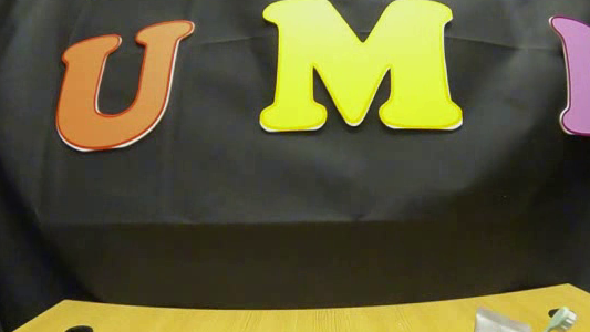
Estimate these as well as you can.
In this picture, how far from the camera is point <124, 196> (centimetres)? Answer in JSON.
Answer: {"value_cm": 56.5}
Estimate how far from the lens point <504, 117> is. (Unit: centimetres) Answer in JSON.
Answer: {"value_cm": 54.7}
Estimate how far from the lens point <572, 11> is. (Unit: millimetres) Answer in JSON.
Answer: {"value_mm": 533}
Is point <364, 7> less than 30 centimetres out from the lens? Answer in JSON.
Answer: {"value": false}
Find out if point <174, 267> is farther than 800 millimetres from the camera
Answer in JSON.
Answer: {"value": false}
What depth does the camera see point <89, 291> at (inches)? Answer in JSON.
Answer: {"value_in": 22.6}
